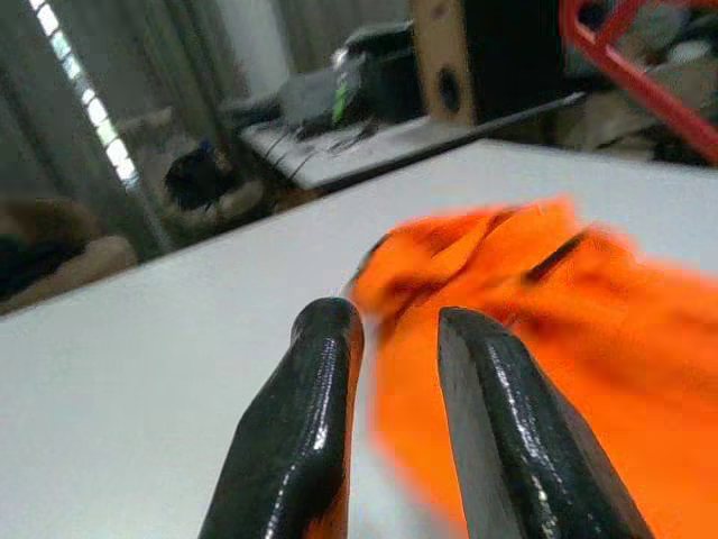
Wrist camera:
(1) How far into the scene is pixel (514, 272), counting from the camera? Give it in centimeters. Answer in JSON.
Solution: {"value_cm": 29.8}
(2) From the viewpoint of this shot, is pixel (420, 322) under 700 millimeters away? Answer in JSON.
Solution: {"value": true}
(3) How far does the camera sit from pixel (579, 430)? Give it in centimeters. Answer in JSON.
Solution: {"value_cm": 6.3}
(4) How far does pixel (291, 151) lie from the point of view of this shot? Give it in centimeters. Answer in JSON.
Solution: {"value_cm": 106.4}
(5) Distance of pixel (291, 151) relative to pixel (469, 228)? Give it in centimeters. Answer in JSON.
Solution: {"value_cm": 80.6}
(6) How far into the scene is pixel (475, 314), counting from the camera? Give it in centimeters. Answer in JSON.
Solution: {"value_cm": 8.6}
